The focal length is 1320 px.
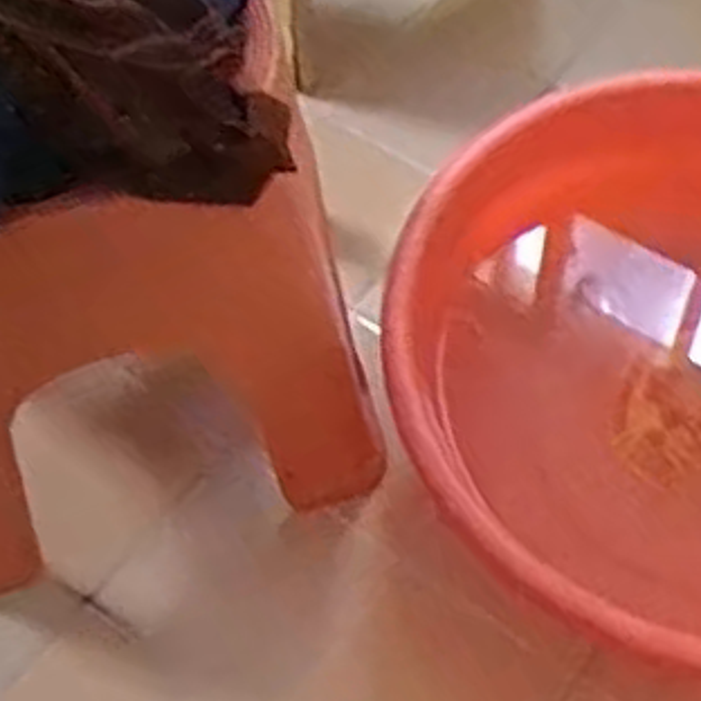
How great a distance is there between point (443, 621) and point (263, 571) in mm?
136

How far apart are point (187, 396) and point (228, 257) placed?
0.450 ft

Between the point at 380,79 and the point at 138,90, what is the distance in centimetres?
72.1

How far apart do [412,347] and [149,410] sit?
0.18 metres

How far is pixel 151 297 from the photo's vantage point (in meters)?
0.77

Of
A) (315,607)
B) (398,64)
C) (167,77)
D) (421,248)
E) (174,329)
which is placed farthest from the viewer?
(398,64)

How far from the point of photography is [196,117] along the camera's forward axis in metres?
0.69

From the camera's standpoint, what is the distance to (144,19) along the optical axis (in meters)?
0.62

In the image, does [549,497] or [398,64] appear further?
[398,64]

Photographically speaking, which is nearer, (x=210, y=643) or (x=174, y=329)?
(x=174, y=329)

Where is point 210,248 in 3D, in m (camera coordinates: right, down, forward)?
(-0.078, -0.057, 0.736)

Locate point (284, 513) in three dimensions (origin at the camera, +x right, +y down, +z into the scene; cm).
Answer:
(-4.6, 11.4, 93.9)

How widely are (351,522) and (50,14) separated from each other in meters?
0.46

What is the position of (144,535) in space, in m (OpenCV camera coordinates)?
(-0.136, 0.122, 0.889)

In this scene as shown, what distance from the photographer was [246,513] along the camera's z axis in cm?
93.4

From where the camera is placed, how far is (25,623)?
0.93 meters

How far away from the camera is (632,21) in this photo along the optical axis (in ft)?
4.45

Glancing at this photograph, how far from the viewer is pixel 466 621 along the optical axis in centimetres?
92.0

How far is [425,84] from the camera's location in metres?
1.38

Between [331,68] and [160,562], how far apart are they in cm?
58.8

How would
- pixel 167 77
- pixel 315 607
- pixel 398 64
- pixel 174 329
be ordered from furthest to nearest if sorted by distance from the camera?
pixel 398 64
pixel 315 607
pixel 174 329
pixel 167 77

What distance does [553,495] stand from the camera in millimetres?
910

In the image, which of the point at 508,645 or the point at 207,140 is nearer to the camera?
the point at 207,140
